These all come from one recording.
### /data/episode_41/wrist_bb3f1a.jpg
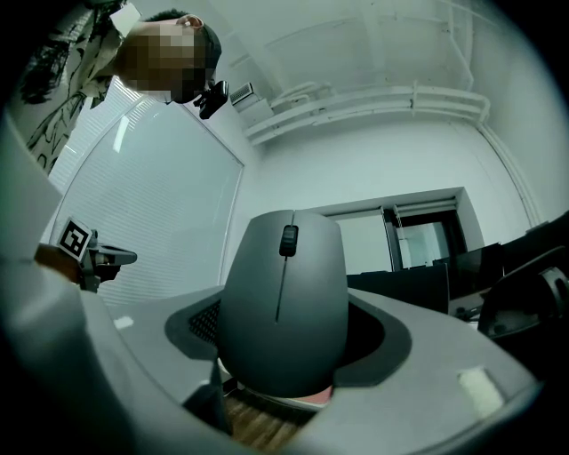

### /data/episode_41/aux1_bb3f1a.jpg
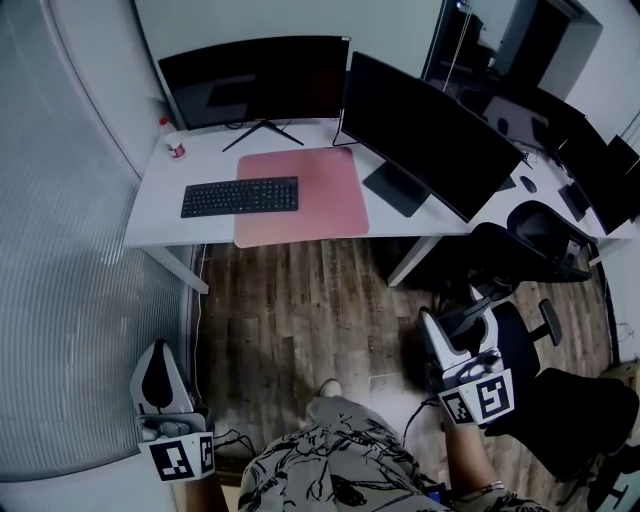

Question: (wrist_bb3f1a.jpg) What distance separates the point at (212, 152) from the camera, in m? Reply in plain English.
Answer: The camera sees the point at (212, 152) at a depth of 1.073 m.

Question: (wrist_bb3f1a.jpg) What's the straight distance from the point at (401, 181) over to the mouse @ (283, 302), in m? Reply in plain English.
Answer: Going straight from the point at (401, 181) to the mouse @ (283, 302) covers 1.352 m.

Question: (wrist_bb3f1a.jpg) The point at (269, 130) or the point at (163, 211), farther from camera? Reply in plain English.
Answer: Of the two, the point at (269, 130) and the point at (163, 211), the farther is the point at (269, 130).

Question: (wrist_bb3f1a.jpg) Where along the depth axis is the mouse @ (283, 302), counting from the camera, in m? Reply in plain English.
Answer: The picture puts the mouse @ (283, 302) at a depth of 0.065 m.

